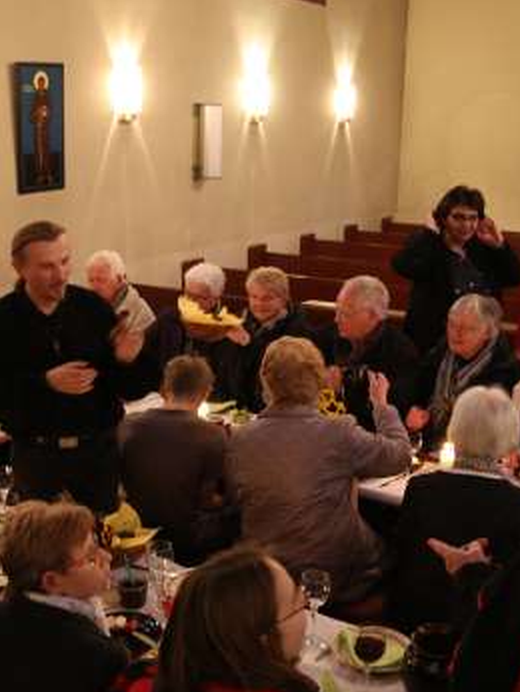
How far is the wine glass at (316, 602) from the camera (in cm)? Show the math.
Edges: (317, 569), (317, 650)
Physical span ≈ 23.3 cm
Span in the image = 650 - 569 = 81 px
Focal length ≈ 910 px
Depth = focal length · physical span / span in the image = 910 · 23.3 / 81 = 261.8 cm
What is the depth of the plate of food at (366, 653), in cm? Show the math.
Edges: (332, 646), (408, 650)
Physical span ≈ 21.1 cm
Span in the image = √((408 - 332)² + (650 - 646)²) = 76 px
Depth = focal length · physical span / span in the image = 910 · 21.1 / 76 = 252.6 cm
